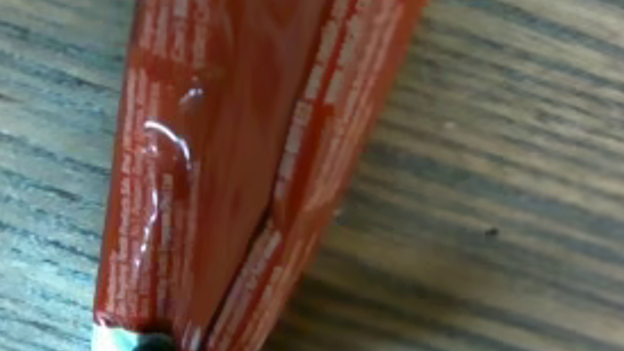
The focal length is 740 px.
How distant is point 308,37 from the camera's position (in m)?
0.073

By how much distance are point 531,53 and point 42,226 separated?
0.060 m

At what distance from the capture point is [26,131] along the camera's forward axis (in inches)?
3.30

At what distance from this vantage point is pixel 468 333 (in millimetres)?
96

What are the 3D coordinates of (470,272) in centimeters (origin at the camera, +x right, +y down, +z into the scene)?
(1.8, 1.1, 9.2)

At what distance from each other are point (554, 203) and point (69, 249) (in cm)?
5.8

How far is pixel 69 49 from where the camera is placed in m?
0.079

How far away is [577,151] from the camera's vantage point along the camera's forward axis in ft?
0.279

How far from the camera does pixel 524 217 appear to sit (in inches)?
3.49

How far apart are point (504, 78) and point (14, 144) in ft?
0.184

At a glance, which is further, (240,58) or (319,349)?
(319,349)

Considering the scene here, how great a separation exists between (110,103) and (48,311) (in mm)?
31

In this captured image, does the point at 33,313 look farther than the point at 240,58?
Yes

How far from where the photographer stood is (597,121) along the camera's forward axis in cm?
8.3

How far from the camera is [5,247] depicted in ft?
0.298

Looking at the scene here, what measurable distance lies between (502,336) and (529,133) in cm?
2.7

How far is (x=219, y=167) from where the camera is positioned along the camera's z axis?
79 millimetres

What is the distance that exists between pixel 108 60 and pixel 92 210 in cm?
2.0

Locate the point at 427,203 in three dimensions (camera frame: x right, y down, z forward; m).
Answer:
(0.013, 0.003, 0.088)

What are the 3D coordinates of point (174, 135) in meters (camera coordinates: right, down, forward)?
(-0.015, -0.004, 0.079)
